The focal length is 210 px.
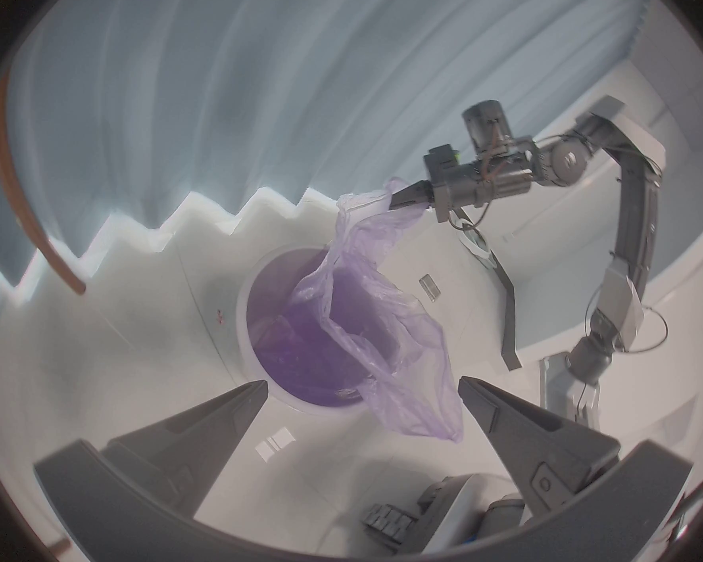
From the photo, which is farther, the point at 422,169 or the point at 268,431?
the point at 422,169

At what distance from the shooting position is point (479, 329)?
0.988 m

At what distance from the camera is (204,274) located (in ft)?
1.319

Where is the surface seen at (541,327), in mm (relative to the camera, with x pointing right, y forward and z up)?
(1145, 938, -283)

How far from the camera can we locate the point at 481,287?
132.1 cm

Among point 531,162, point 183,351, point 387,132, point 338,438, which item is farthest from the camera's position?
point 387,132

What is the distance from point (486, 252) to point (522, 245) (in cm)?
50.3

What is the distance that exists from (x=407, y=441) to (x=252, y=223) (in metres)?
0.736

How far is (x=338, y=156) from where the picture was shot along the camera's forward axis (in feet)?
1.913

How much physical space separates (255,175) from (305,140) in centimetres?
15.9

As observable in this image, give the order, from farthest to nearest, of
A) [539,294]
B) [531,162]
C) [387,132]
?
[539,294] → [387,132] → [531,162]

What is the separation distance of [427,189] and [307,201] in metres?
0.573

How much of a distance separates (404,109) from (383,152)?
0.530 ft

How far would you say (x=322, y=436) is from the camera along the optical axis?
0.365m

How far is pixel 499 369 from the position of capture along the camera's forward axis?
3.037 ft

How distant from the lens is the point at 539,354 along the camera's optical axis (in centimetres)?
85.8

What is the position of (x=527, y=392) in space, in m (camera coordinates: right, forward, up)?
(1.242, 1.047, -0.797)

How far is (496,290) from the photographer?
5.050ft

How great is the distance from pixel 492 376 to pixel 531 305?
0.798m

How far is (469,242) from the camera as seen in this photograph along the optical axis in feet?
4.941

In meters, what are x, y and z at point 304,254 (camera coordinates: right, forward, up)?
(-0.068, 0.294, 0.038)

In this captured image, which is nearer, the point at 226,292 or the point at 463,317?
the point at 226,292

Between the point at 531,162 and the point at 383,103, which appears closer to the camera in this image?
the point at 531,162
